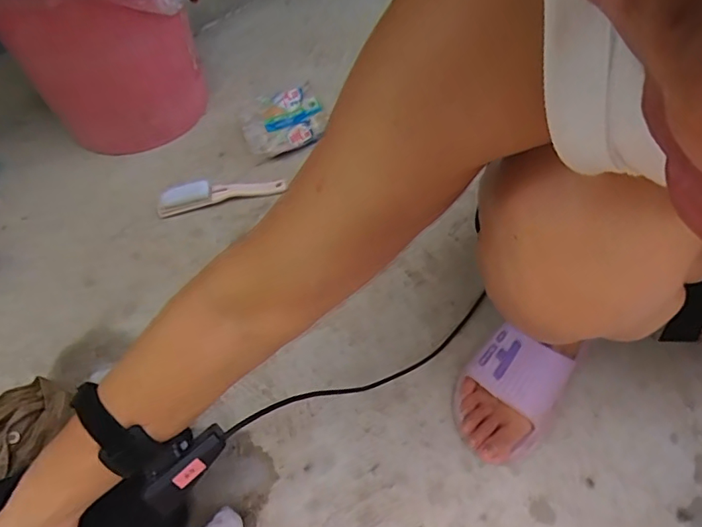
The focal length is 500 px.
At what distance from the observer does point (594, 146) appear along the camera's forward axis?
0.582ft

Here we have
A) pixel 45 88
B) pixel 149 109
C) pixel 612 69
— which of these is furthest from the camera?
pixel 149 109

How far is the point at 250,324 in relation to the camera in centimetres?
32.7

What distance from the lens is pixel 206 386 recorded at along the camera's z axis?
1.155ft

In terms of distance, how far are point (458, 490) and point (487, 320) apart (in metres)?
0.222

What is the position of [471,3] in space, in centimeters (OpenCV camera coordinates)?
(4.6, -9.9, 19.0)

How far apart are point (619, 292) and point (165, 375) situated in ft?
0.916

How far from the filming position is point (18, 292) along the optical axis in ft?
2.416

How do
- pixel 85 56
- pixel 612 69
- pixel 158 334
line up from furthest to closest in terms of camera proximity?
1. pixel 85 56
2. pixel 158 334
3. pixel 612 69

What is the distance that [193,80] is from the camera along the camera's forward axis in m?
1.043

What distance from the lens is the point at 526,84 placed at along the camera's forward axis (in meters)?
0.197

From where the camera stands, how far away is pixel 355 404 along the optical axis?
617 millimetres

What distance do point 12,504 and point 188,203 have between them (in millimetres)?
554

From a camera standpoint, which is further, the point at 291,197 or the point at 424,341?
the point at 424,341

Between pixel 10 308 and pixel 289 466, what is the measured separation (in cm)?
47.3

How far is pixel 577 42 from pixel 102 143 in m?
1.078

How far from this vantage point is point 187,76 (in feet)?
3.335

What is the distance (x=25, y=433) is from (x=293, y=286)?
1.471 feet

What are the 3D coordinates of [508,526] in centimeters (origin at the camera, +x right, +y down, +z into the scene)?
(16.7, 27.8, 52.7)

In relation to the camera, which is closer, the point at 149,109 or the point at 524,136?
the point at 524,136

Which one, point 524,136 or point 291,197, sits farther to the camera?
point 291,197

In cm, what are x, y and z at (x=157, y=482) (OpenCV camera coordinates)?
(-14.6, 16.5, 37.7)

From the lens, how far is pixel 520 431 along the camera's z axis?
1.828 feet
